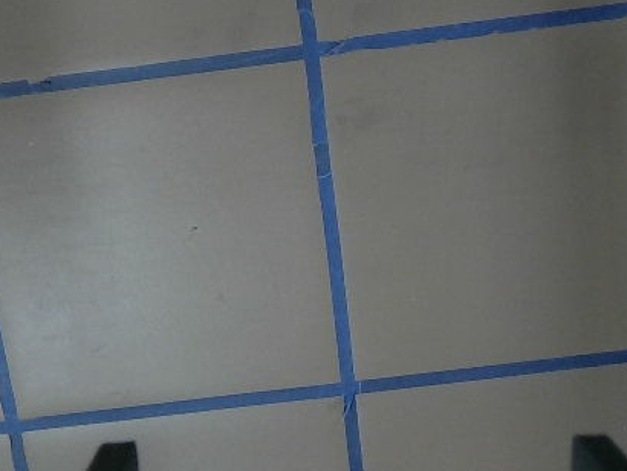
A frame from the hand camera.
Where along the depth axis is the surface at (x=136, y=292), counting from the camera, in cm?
50.2cm
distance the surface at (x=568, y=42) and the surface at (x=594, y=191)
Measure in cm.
10.4cm
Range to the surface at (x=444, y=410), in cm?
52.4cm
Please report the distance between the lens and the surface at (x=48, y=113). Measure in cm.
47.5cm
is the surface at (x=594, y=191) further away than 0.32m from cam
yep
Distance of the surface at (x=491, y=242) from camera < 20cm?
nope
